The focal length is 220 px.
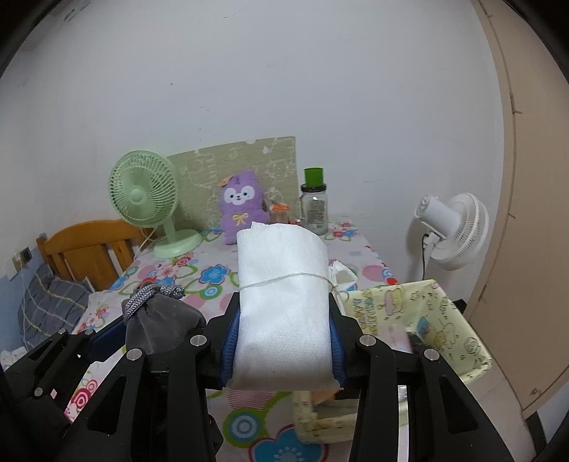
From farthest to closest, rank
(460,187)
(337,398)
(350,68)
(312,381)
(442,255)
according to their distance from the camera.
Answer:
1. (460,187)
2. (442,255)
3. (350,68)
4. (337,398)
5. (312,381)

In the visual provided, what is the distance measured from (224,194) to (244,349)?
1.967 feet

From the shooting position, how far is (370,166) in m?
0.677

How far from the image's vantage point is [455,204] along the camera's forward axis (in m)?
0.593

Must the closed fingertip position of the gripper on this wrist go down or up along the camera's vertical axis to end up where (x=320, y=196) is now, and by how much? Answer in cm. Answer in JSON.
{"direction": "up", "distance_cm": 16.3}

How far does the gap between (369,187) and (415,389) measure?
744mm

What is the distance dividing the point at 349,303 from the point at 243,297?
0.182 m

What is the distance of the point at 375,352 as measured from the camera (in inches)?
2.69

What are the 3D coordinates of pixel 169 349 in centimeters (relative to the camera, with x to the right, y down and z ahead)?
(-5.9, 5.5, 9.4)

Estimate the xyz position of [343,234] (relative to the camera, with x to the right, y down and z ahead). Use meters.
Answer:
(0.175, -0.028, 0.617)

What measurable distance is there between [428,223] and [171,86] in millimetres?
971

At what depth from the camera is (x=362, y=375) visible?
0.063 meters

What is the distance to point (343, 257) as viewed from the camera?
508 mm

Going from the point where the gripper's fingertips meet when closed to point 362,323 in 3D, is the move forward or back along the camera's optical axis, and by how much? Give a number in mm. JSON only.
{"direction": "forward", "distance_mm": 132}

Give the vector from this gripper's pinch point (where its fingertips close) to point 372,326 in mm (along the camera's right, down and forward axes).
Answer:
(120, 76, 135)

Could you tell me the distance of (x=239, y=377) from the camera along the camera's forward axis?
0.081 meters

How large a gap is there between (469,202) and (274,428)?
31.78 inches

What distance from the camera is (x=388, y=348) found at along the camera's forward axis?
0.070m

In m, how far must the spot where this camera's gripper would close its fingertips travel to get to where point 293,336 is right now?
0.043

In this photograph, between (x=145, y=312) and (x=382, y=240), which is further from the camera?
(x=382, y=240)

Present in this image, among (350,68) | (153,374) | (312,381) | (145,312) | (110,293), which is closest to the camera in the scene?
(153,374)

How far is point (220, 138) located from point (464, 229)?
0.837m

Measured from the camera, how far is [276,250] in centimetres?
10.8

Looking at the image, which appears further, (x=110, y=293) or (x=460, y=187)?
(x=460, y=187)

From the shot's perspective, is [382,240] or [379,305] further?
[382,240]

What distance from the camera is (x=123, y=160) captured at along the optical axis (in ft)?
1.371

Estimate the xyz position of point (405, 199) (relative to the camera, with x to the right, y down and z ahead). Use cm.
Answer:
(47.0, -16.8, 73.1)
